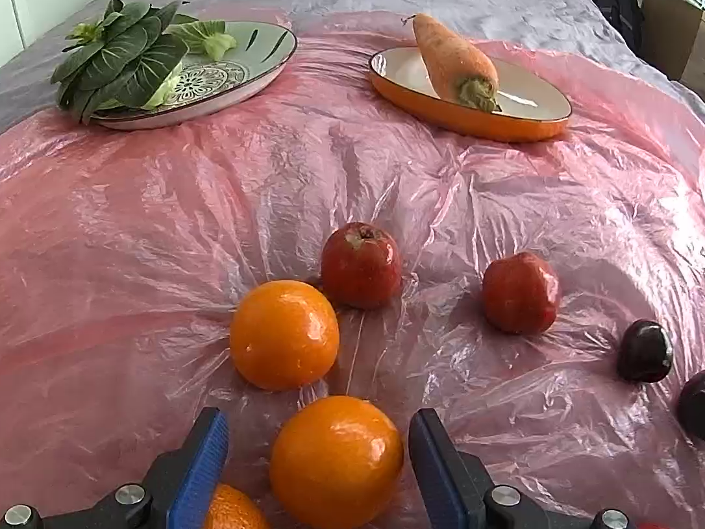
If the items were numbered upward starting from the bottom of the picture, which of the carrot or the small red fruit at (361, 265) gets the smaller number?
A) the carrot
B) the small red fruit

B)

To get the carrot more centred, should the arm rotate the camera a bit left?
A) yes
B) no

B)

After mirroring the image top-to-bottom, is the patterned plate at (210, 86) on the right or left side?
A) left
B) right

A)

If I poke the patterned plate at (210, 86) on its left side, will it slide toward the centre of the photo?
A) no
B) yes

B)

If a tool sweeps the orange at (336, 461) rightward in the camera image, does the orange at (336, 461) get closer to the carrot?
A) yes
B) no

A)

